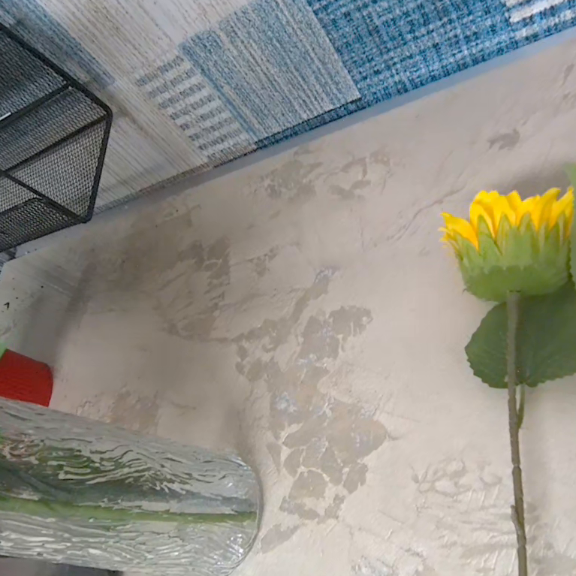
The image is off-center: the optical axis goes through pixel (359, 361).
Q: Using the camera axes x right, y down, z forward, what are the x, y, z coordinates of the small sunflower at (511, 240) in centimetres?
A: [7.9, -5.7, 26.6]
